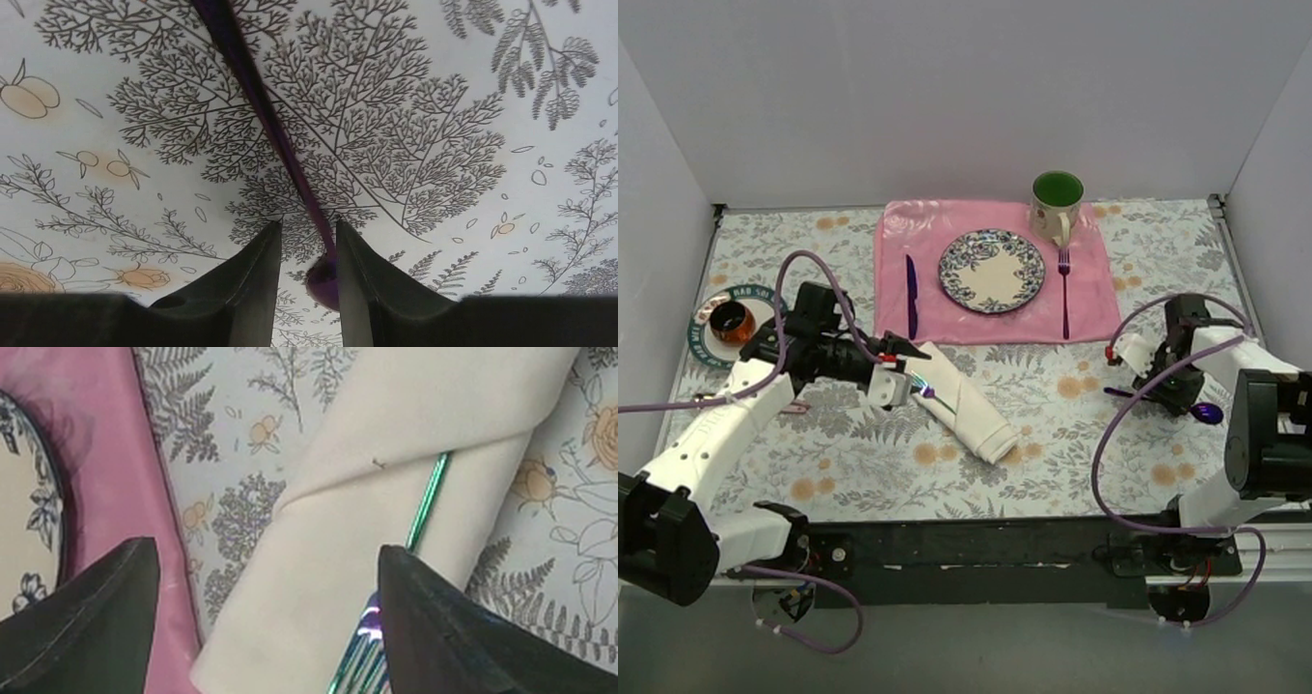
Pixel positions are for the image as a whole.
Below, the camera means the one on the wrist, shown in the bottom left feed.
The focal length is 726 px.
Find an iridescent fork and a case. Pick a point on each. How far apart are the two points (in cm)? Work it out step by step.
Iridescent fork: pixel (360, 662), depth: about 30.0 cm
Case: pixel (469, 355), depth: about 27.7 cm
Offset in the image plane: about 12.9 cm
Depth offset = 30.0 - 27.7 = 2.3 cm
Distance = sqrt(offset in the image plane^2 + depth offset^2) = sqrt(12.9^2 + 2.3^2) = 13.1 cm
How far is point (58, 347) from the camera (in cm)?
44.4
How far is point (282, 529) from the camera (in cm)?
32.1
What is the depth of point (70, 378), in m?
0.43
